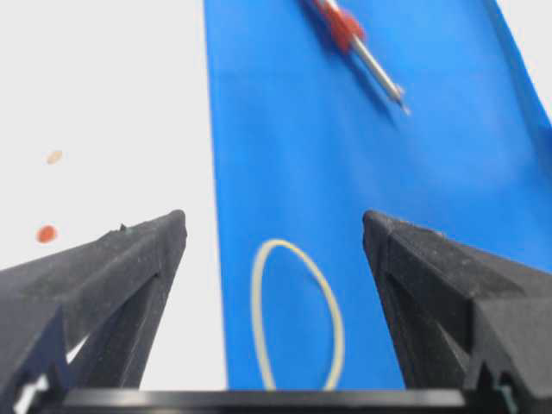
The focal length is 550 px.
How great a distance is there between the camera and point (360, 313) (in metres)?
0.383

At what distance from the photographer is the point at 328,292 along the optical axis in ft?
1.268

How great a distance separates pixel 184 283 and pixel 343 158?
168mm

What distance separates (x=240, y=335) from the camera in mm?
367

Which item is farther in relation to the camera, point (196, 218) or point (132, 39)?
point (132, 39)

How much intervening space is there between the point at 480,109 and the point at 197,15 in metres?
0.268

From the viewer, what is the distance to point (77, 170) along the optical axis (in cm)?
39.9

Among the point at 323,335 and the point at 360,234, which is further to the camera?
the point at 360,234

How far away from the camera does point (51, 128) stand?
411 mm

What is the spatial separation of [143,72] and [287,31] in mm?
144

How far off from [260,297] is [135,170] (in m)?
0.134

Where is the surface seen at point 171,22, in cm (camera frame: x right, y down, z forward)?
(-8.6, -16.3, 49.5)

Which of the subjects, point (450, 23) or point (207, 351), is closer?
point (207, 351)

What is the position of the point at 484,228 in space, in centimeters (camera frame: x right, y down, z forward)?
(16.8, 2.0, 42.2)

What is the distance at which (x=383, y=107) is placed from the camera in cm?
47.7

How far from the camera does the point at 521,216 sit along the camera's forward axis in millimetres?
431

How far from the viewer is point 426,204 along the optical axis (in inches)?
16.92

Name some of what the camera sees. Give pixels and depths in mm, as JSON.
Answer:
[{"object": "iron", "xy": [377, 71], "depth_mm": 468}]
